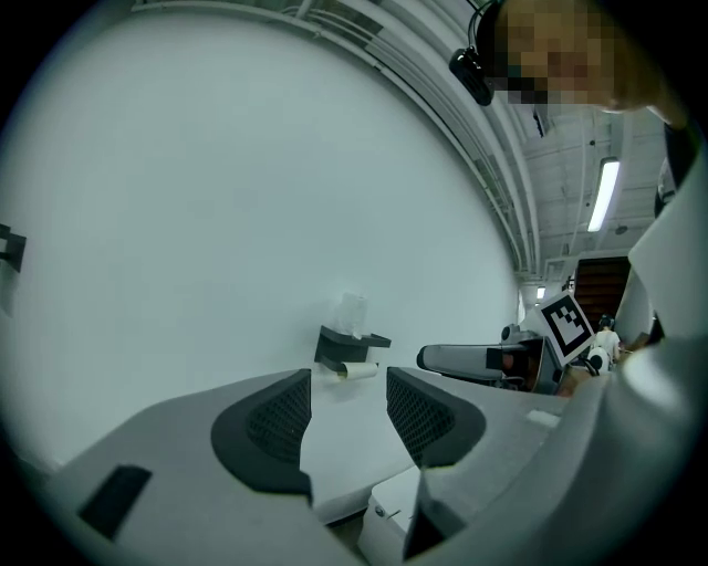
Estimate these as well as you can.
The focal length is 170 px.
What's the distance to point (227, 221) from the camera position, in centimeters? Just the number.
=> 30.8
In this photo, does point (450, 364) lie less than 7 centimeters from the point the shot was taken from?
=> No.
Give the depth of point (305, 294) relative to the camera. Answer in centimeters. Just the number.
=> 40.7
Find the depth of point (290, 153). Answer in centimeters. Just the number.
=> 38.9
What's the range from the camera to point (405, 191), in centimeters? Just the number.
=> 65.5
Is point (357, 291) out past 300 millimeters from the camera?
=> Yes.
